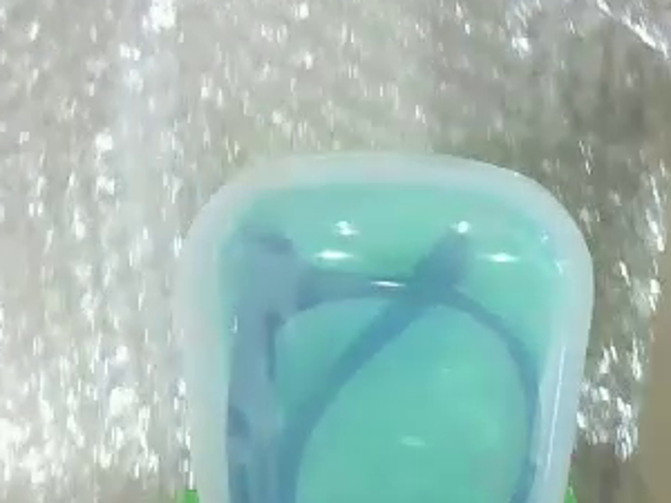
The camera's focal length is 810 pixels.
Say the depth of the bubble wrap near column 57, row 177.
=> 199 mm from the camera.
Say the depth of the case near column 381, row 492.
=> 111 mm from the camera.
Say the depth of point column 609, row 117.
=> 193 mm from the camera.
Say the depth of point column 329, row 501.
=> 112 mm from the camera.
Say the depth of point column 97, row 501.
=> 223 mm from the camera.
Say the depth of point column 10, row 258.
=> 203 mm from the camera.
